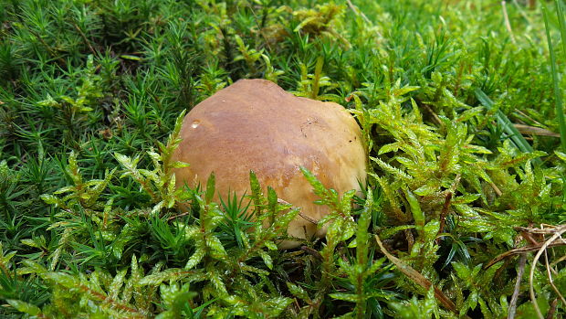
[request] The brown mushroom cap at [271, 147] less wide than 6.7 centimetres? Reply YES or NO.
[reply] NO
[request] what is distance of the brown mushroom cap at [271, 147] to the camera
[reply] Approximately 22.8 centimetres
